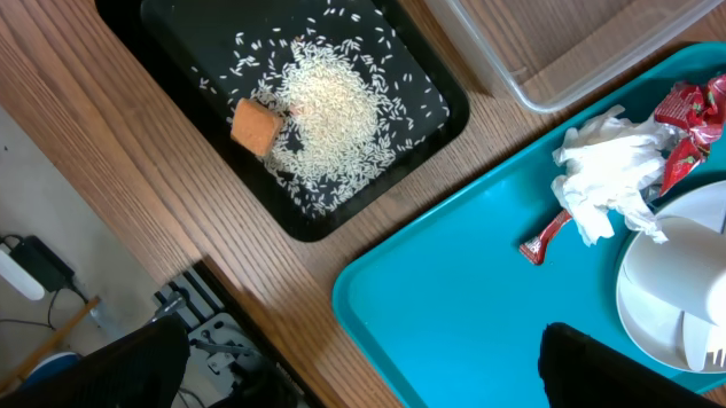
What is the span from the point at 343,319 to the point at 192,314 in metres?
0.151

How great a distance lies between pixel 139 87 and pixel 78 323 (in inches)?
57.41

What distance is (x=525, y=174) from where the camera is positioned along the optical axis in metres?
0.336

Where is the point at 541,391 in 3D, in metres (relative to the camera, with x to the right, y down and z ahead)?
(0.187, 0.197, 0.386)

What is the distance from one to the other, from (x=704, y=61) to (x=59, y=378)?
43.2 cm

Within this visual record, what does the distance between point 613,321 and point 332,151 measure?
32.0cm

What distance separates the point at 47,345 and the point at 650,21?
166.2cm

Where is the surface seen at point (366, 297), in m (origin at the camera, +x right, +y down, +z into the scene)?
(0.003, 0.093, 0.373)

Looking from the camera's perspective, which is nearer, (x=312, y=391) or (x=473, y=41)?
(x=473, y=41)

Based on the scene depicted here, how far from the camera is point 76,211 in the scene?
1.286 metres

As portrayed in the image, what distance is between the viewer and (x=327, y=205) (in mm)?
356

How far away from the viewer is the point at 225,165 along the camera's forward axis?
35.6 centimetres

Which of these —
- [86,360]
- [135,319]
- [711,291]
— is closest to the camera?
[86,360]

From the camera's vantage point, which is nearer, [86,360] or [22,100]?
[86,360]

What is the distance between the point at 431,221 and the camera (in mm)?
349

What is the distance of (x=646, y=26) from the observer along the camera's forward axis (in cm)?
30.3

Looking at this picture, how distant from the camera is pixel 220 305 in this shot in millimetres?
365

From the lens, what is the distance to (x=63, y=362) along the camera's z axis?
1118 millimetres

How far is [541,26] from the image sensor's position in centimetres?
30.9

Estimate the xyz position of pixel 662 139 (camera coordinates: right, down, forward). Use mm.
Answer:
(216, -47, 265)

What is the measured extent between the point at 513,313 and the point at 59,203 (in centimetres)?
152.0

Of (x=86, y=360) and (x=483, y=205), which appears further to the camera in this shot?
(x=483, y=205)

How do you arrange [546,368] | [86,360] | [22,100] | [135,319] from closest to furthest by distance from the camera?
[86,360]
[546,368]
[22,100]
[135,319]
